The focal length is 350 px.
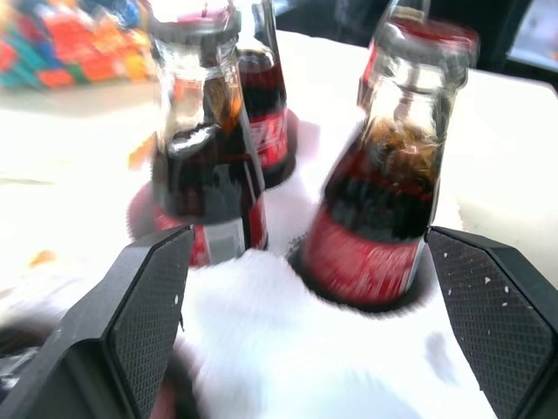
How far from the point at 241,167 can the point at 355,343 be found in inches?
3.21

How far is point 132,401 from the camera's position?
0.209ft

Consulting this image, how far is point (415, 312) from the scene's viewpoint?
13.9cm

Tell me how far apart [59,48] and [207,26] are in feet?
1.24

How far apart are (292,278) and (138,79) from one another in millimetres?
394

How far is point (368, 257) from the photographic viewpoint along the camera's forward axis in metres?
0.13

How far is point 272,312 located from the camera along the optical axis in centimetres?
13.8

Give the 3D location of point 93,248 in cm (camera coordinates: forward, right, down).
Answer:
(14.3, -7.7, 1.6)

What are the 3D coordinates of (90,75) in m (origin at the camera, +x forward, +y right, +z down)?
(0.411, -0.228, -0.163)

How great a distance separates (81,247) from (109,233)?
0.48 inches

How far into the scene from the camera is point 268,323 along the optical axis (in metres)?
0.13

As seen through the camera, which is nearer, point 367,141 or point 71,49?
point 367,141

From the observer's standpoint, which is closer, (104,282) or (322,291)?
(104,282)

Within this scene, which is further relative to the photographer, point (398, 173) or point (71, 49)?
point (71, 49)

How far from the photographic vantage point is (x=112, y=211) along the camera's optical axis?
6.05 inches

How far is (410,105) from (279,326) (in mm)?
94

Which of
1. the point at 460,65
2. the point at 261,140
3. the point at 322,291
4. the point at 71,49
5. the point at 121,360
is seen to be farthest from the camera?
the point at 71,49

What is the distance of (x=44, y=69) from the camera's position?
0.39m

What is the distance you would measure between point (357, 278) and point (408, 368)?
0.04 meters

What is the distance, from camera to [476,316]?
0.258 feet

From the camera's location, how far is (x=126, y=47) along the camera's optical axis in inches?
16.03

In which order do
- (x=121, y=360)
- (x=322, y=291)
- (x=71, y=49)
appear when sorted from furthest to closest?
(x=71, y=49)
(x=322, y=291)
(x=121, y=360)

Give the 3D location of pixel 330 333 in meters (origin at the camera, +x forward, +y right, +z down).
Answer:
(0.132, 0.020, 0.048)
